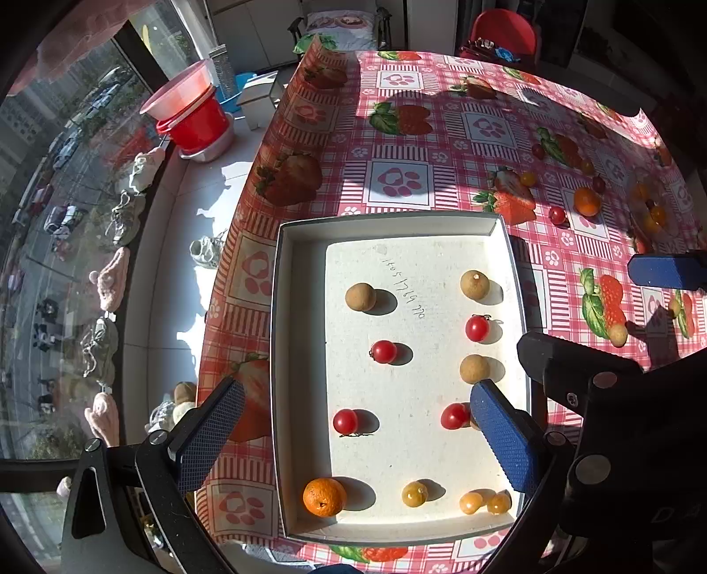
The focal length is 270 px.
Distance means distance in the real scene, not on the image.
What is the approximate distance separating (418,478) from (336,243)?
233 mm

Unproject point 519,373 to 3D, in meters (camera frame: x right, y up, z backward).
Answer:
(0.138, -0.061, -0.196)

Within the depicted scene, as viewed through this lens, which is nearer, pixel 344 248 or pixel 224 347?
pixel 224 347

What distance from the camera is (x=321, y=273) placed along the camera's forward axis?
25.5 centimetres

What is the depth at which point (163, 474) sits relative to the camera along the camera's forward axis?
0.163ft

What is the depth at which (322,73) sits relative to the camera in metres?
0.344

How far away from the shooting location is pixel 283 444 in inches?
7.98

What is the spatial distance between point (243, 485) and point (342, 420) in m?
0.131

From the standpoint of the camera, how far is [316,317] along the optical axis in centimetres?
24.4

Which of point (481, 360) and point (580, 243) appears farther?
point (580, 243)

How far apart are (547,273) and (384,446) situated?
9.23 inches

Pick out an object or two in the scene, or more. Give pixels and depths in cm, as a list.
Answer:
- small orange (323, 496): 17.9 cm
- white tray (300, 247): 26.3 cm
- red bucket (196, 118): 84.1 cm

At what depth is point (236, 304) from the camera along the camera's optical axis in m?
0.236

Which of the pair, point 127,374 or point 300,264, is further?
point 127,374

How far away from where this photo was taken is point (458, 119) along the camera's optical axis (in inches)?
11.88

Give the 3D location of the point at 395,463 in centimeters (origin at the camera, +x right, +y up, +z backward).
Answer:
(3.3, -14.1, -20.5)

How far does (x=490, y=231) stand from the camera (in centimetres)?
24.2

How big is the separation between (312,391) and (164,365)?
95.8cm
